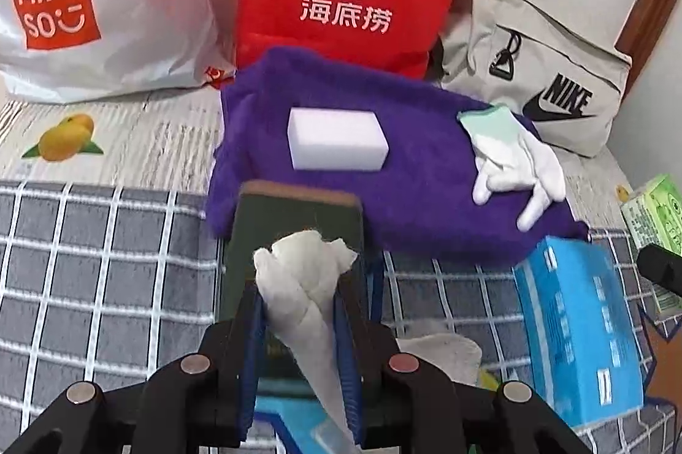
Horizontally in the camera view, the space between the white sponge block at [337, 139] and the blue tissue pack lies on which side of the white sponge block at [337, 139], left or right?
(A) left (B) right
B
To keep the blue tissue pack in the shot while discarding one half, right or left, which half goes?
(A) left (B) right
A
Before grasping, the arm should get the white glove into the image centre. Should the camera yaw left or right?
(A) left (B) right
B
With x growing to the right, is centre_x minus the beige Nike bag at [542, 78]'s x greater than zero?
(A) yes (B) no
B
If the arm must stay on the far side of the white glove from the white sponge block at [337, 139], which side of the white glove should it be on, right or left?
(A) right (B) left
A
